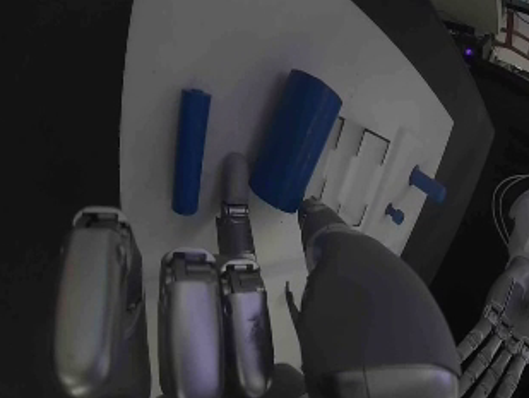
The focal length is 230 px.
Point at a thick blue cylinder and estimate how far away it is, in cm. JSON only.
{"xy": [293, 141], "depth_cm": 11.3}
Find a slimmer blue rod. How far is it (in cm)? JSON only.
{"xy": [190, 148], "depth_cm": 10.3}
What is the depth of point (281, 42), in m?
0.109
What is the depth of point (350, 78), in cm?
14.1
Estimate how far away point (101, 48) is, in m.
0.070
